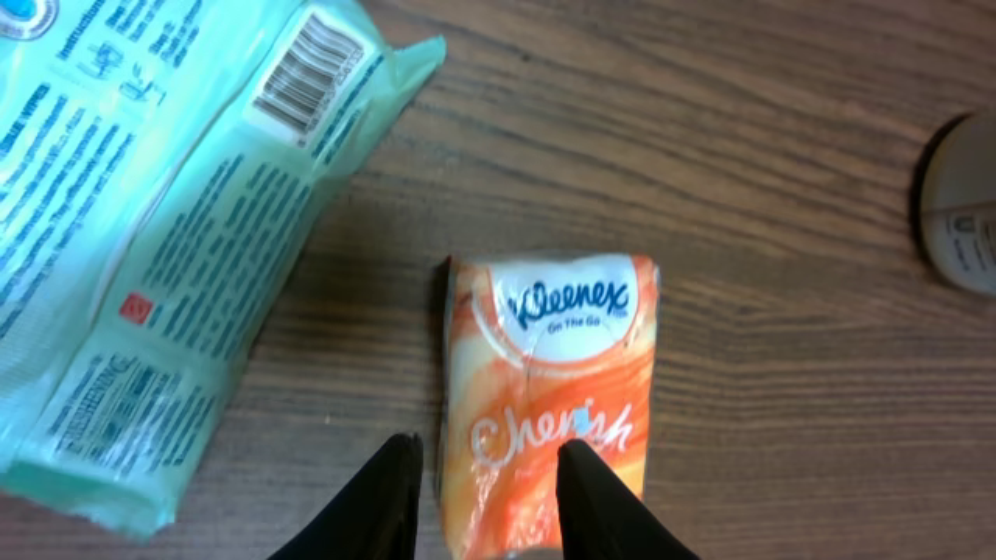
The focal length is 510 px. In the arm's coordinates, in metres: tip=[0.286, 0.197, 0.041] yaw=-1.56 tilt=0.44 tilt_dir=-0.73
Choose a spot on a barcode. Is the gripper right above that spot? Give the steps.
Barcode: at (322, 53)
Where the gripper would land: (462, 416)
Offset right in the image ≈ -0.028 m
Offset up in the image ≈ 0.080 m
Image right, in the arm's axes = (cos(yaw), sin(yaw)) = (cos(-1.56), sin(-1.56)) = (0.011, -1.000)
Image up, in the arm's axes = (-sin(yaw), cos(yaw)) = (1.000, 0.011)
Move = offset right × image right + offset up × image up = -0.028 × (0.011, -1.000) + 0.080 × (1.000, 0.011) = (0.080, 0.029) m
Goal = tip + move = (0.286, 0.197) + (0.080, 0.029) = (0.366, 0.226) m
Length of the move = √(0.080² + 0.029²) = 0.085 m
Lined up (within 0.02 m)? 0.085 ≥ 0.02, so no
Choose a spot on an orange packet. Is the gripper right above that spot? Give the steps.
Orange packet: at (551, 325)
Where the gripper would land: (462, 416)
Offset right in the image ≈ 0.020 m
Offset up in the image ≈ 0.021 m
Image right, in the arm's axes = (cos(yaw), sin(yaw)) = (cos(-1.56), sin(-1.56)) = (0.011, -1.000)
Image up, in the arm's axes = (-sin(yaw), cos(yaw)) = (1.000, 0.011)
Move = offset right × image right + offset up × image up = 0.020 × (0.011, -1.000) + 0.021 × (1.000, 0.011) = (0.021, -0.020) m
Goal = tip + move = (0.286, 0.197) + (0.021, -0.020) = (0.307, 0.177) m
Length of the move = √(0.021² + (-0.020)²) = 0.029 m
Lined up (within 0.02 m)? 0.029 ≥ 0.02, so no
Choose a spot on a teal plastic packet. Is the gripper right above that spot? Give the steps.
Teal plastic packet: at (198, 111)
Where the gripper would land: (462, 416)
Offset right in the image ≈ -0.052 m
Offset up in the image ≈ 0.067 m
Image right, in the arm's axes = (cos(yaw), sin(yaw)) = (cos(-1.56), sin(-1.56)) = (0.011, -1.000)
Image up, in the arm's axes = (-sin(yaw), cos(yaw)) = (1.000, 0.011)
Move = offset right × image right + offset up × image up = -0.052 × (0.011, -1.000) + 0.067 × (1.000, 0.011) = (0.066, 0.053) m
Goal = tip + move = (0.286, 0.197) + (0.066, 0.053) = (0.352, 0.250) m
Length of the move = √(0.066² + 0.053²) = 0.085 m
Lined up (within 0.02 m)? 0.085 ≥ 0.02, so no
